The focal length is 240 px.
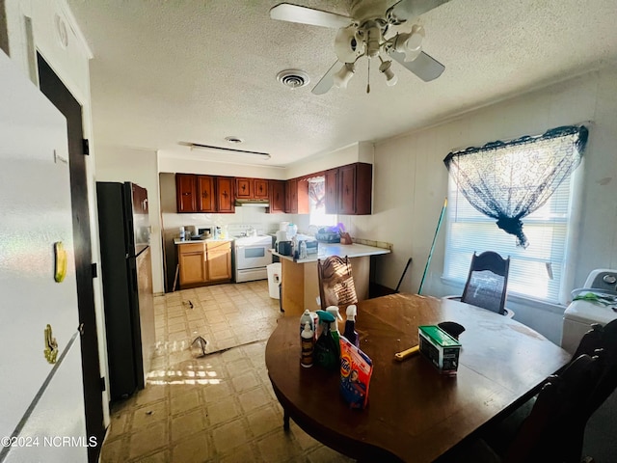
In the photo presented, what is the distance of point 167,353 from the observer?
248 cm

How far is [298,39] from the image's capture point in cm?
147

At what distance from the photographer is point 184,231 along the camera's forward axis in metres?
4.65

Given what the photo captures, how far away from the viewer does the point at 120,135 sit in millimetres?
3242

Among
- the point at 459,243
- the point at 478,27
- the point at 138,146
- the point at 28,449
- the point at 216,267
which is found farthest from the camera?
the point at 216,267

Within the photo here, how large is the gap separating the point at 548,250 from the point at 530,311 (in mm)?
568

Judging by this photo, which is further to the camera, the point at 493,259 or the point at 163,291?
the point at 163,291

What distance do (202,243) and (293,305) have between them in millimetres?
2359

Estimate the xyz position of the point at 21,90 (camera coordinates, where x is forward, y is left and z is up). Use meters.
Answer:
(0.55, 0.64, 0.32)

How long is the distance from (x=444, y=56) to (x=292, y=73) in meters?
1.04

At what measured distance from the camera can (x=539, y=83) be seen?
6.48 feet

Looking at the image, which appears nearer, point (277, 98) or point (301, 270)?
point (277, 98)

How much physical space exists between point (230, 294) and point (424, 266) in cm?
306

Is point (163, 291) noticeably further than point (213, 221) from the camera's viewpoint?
No

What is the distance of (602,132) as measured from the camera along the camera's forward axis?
5.88 ft

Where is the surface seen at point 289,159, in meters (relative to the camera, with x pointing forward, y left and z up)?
(4.78, 0.37, 1.40)

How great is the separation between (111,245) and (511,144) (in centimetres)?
339

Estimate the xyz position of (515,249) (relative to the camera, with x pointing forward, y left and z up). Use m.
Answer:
(2.30, -1.95, -0.17)

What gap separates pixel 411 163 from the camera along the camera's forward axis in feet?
10.3

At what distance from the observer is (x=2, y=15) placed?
81 centimetres

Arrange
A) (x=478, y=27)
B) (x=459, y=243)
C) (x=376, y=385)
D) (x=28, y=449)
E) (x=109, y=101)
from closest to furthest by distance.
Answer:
(x=28, y=449) → (x=376, y=385) → (x=478, y=27) → (x=109, y=101) → (x=459, y=243)

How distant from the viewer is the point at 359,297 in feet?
11.7

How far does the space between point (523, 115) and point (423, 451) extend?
2.71 meters
